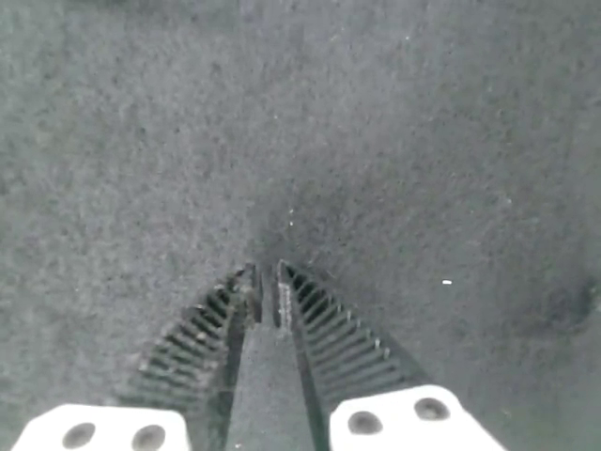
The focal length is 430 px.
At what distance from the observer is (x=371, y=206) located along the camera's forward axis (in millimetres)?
124

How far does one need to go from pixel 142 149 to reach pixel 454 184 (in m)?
0.089

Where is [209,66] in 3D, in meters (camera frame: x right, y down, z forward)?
(-0.022, -0.040, 0.112)

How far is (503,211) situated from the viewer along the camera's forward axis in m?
0.127

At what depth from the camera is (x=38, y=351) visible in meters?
0.128

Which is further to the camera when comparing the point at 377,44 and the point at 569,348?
the point at 569,348

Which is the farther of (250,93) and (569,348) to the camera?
(569,348)

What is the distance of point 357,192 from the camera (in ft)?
0.403

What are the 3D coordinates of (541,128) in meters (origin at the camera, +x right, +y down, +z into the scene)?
(0.070, -0.026, 0.122)

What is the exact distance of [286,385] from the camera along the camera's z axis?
13.7 centimetres

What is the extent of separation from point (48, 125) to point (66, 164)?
0.036ft

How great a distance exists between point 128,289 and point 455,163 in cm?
10.2

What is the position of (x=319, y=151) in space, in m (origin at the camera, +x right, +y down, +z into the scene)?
(0.007, -0.019, 0.119)

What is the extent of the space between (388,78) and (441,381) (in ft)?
0.318

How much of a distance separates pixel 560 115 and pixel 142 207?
121 millimetres

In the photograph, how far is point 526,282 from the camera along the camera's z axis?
0.133m

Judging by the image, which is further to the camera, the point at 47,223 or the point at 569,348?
the point at 569,348

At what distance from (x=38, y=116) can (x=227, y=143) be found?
5.0 cm

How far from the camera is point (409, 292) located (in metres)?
0.132

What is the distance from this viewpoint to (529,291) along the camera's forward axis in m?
0.134

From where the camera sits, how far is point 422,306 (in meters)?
0.133
